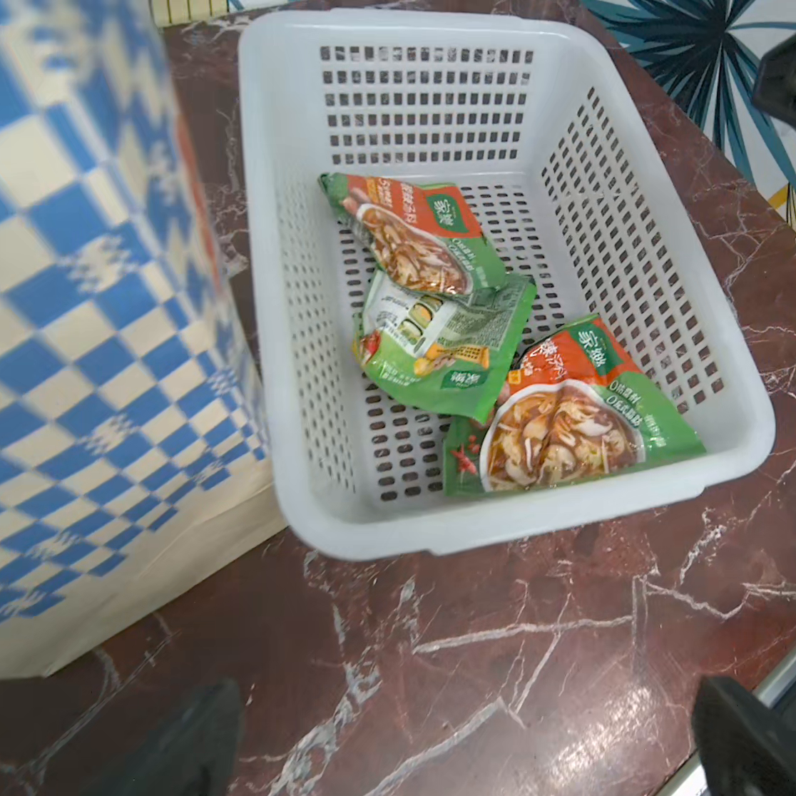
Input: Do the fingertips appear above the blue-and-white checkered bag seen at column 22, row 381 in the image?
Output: no
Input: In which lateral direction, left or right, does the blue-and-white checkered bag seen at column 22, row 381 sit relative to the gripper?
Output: left
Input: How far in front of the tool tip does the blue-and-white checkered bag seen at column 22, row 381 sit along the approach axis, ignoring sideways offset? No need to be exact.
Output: approx. 4 cm
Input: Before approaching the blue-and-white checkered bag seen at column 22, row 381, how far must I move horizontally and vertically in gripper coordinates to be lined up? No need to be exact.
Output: left by 10 cm, up by 5 cm
